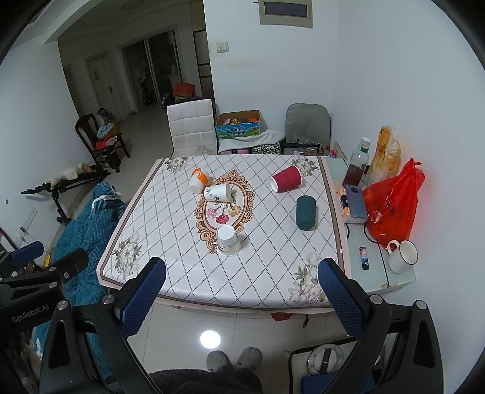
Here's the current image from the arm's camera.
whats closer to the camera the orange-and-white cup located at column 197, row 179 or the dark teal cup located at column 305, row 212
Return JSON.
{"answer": "dark teal cup"}
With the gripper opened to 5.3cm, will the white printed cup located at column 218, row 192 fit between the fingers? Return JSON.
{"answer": false}
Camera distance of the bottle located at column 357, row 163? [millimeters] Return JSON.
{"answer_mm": 627}
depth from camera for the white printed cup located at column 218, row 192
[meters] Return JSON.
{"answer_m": 0.670}
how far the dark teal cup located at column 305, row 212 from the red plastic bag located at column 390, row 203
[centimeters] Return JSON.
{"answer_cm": 30.9}
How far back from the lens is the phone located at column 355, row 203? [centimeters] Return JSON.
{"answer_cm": 58.3}
